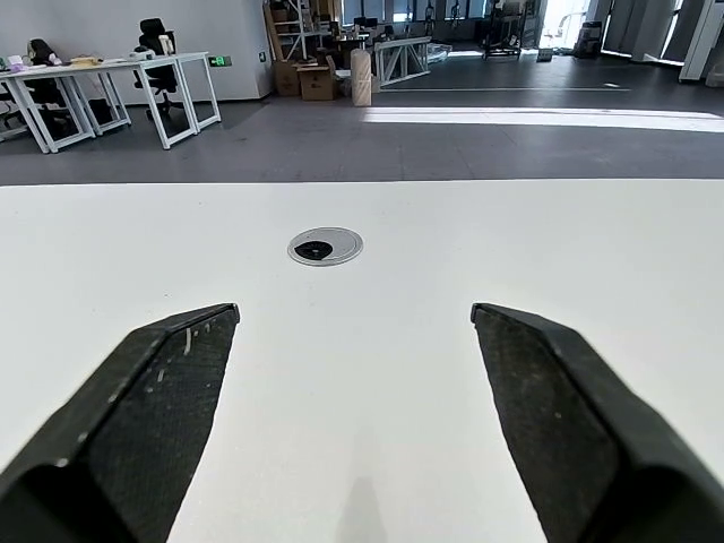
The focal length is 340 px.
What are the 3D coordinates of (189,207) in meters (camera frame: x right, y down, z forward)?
(-0.163, -0.083, 0.332)

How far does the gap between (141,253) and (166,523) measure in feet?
0.844

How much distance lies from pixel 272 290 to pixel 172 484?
16.7cm

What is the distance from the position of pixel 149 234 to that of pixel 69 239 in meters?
0.071

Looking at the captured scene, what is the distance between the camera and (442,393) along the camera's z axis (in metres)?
0.163

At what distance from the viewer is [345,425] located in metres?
0.153

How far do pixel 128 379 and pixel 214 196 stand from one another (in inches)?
12.97

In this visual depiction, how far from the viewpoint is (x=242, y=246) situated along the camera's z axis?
10.82 inches

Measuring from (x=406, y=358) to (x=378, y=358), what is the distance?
0.015 meters

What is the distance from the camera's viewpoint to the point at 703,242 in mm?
251

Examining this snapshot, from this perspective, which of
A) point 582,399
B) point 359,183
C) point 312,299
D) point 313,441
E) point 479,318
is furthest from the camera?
point 359,183

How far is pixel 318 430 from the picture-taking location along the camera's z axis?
151 mm

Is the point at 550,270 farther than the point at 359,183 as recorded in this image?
No

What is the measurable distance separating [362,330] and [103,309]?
0.169m

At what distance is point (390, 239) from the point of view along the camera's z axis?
0.272 meters

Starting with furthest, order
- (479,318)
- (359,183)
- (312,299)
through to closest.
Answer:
1. (359,183)
2. (312,299)
3. (479,318)

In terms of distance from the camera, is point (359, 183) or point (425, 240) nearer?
point (425, 240)

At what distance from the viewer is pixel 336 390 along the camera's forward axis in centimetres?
16.7

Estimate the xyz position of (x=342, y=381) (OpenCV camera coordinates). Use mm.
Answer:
(-8, 44, 171)

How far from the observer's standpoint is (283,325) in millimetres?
203

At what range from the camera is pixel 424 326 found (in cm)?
19.7

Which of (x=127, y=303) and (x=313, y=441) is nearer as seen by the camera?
(x=313, y=441)

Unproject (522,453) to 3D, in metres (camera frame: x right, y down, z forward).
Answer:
(0.035, 0.034, 0.074)
